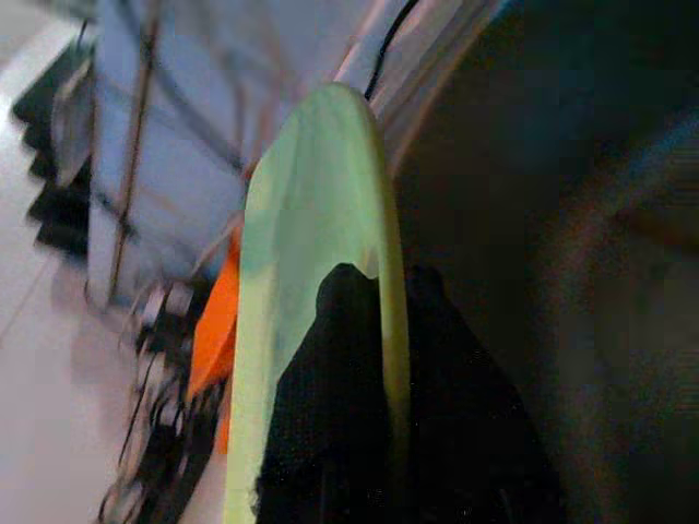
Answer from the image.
1. What distance is point (152,370) from the camera at? Measure in cm. Round it. Answer in a sentence.
It's about 70cm away.
2. Point (152,238) — depth? Measure in cm. Round it. Tell me briefly.
Maybe 62cm.
3. Depth reading at point (267,338)? Measure in cm. Round it. Tell me briefly.
Around 19cm.
4. Which is nearer to the camera, would you say: point (241,407) or point (424,416)? Answer in a sentence.
Point (424,416) sits closer.
5. So how much further back is point (516,19) than point (356,281), then? Measure in cm. Round it. Tell me briefly.
Roughly 18cm.
6. What is the true 3D distance from point (267,338) to point (152,370)? Measure in cm. Round it. Tell me briefly.
Estimated: 59cm.
